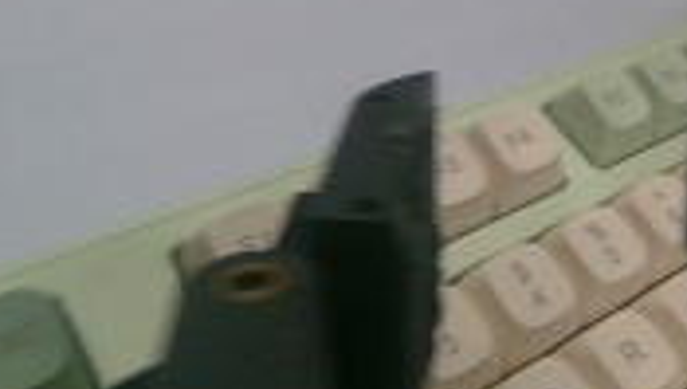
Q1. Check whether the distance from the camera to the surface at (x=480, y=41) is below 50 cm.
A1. Yes.

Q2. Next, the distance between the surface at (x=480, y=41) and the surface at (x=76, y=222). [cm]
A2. ~12.2 cm.

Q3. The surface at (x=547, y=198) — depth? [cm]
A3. ~16.2 cm.

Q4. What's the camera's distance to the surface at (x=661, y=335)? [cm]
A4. ~14.1 cm.

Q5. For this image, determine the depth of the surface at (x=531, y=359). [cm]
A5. ~13.7 cm.

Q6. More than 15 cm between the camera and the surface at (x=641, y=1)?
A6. Yes.

